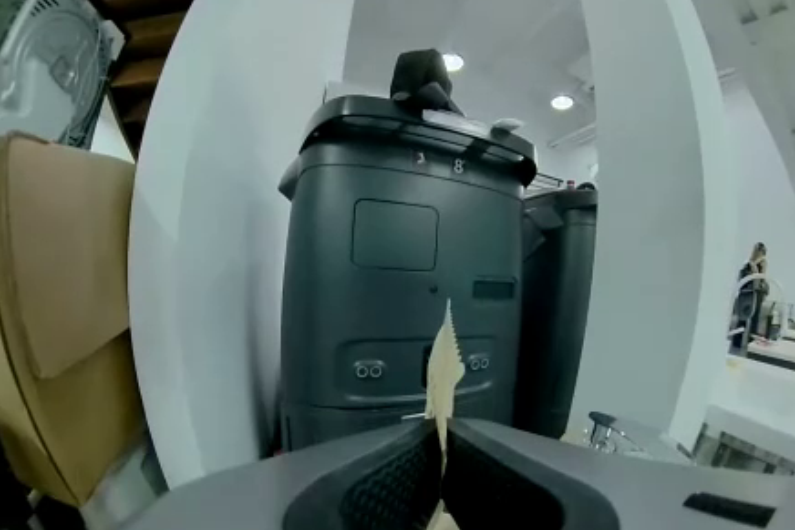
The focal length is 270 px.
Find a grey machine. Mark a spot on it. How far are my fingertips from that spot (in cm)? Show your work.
Where the fingertips would meet: at (453, 415), depth: about 11.0 cm
Grey machine: at (403, 193), depth: about 49.8 cm
Forward = object depth - fingertip depth = 49.8 - 11.0 = 38.8 cm
Right of the fingertips: about -6.6 cm
Down from the fingertips: about -23.1 cm
Straight-line distance = sqrt(forward^2 + right^2 + down^2) = sqrt(38.8^2 + (-6.6)^2 + (-23.1)^2) = 45.6 cm
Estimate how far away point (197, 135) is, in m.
0.313
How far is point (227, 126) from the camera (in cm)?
40.0
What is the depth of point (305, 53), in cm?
84.1
